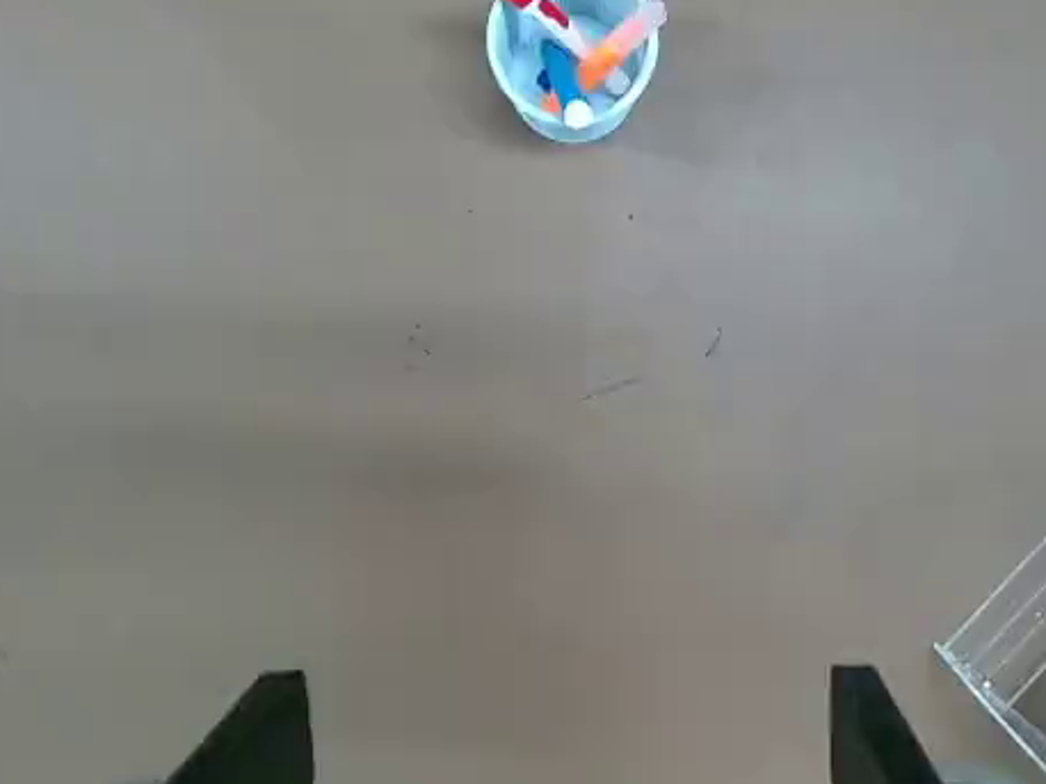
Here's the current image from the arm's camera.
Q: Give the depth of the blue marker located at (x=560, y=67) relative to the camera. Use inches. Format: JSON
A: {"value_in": 19.8}
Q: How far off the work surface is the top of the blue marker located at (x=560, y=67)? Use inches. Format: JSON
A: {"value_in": 4.8}
